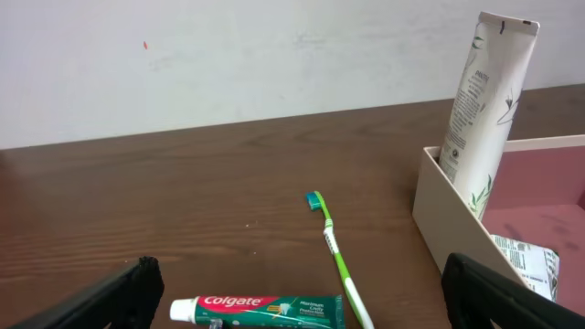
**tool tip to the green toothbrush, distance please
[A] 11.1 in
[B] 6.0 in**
A

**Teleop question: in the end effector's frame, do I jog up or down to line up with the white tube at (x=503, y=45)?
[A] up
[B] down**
A

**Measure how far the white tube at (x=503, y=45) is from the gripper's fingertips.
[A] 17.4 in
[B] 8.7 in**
B

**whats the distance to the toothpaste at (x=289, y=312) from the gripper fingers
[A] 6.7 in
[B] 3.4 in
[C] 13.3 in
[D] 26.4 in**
A

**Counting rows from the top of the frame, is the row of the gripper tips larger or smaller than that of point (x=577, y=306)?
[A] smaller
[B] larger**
A

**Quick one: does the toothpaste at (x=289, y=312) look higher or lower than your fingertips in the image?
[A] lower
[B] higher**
A

